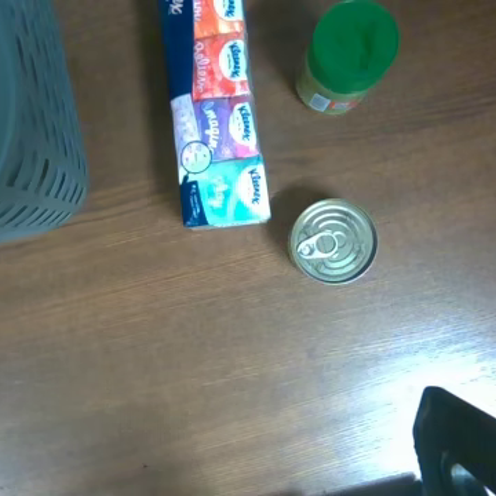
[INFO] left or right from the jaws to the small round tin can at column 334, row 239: right
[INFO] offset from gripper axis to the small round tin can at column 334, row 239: right 13 cm, then down 9 cm
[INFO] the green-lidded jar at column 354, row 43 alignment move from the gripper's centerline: right 13 cm, then up 7 cm
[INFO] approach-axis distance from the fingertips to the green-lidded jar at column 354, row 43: 31 cm
